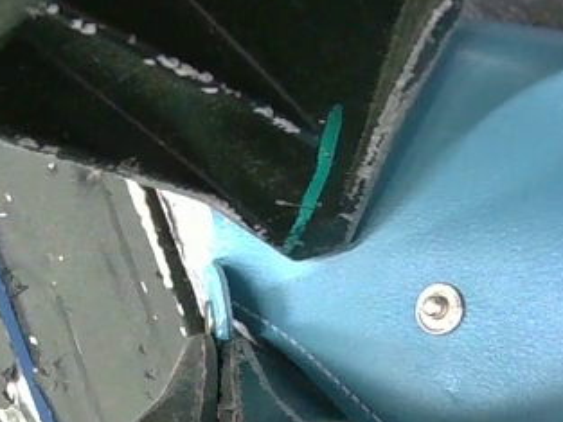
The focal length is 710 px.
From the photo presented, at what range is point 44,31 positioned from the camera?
0.084 meters

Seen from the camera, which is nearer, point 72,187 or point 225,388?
point 225,388

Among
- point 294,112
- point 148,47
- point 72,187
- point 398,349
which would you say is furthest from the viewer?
point 72,187

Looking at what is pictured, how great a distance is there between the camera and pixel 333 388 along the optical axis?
0.132 meters

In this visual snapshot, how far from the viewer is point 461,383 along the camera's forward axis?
0.383ft

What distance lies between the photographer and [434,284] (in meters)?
0.120

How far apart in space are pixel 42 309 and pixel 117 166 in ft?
0.358

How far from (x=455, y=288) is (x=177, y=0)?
0.216 ft

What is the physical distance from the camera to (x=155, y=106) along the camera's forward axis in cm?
9.9

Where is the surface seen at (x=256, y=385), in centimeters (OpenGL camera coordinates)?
(-0.4, -2.8, -11.2)

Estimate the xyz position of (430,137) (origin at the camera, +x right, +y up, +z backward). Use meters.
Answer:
(0.024, 0.012, -0.119)

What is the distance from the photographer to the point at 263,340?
0.143 m

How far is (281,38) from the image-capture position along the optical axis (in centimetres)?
8.8

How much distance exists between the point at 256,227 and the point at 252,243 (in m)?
0.022

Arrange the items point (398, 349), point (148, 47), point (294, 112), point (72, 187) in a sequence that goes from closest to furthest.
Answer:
point (148, 47)
point (294, 112)
point (398, 349)
point (72, 187)

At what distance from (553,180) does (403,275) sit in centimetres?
2.9

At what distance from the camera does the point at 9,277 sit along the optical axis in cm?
19.7

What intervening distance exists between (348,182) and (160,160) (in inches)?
1.16

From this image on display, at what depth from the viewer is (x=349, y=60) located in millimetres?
91

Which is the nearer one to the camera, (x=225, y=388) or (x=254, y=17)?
(x=254, y=17)

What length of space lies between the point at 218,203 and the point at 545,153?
51 mm

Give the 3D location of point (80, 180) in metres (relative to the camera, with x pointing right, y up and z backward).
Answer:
(-0.052, 0.008, -0.181)

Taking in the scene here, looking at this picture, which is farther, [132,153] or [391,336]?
[391,336]
